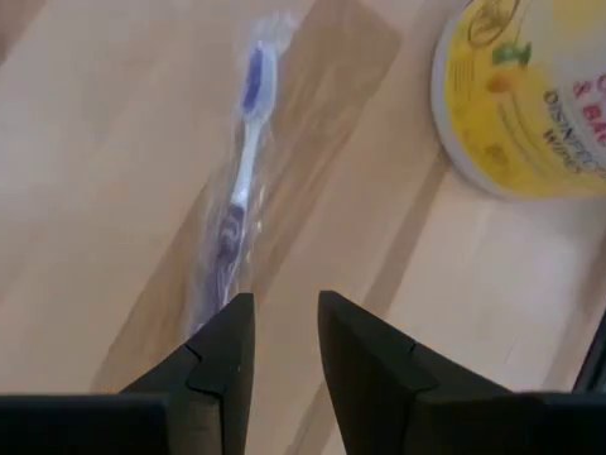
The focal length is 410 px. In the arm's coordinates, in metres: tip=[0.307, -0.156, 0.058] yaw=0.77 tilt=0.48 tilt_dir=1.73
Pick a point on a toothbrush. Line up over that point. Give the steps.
Toothbrush: at (263, 68)
Spot straight below the gripper: (233, 283)
Offset right in the image ≈ 0.012 m
Offset up in the image ≈ 0.091 m
Image right, in the arm's axes = (cos(yaw), sin(yaw)) = (cos(0.77), sin(0.77)) = (0.718, 0.696)
Image up, in the arm's axes = (-sin(yaw), cos(yaw)) = (-0.696, 0.718)
Move = offset right × image right + offset up × image up = 0.012 × (0.718, 0.696) + 0.091 × (-0.696, 0.718) = (-0.055, 0.074) m
New position = tip + move = (0.307, -0.156) + (-0.055, 0.074) = (0.252, -0.082) m
Length of the move = √((-0.055)² + 0.074²) = 0.092 m
Already lined up (within 0.02 m)? 0.092 ≥ 0.02, so no
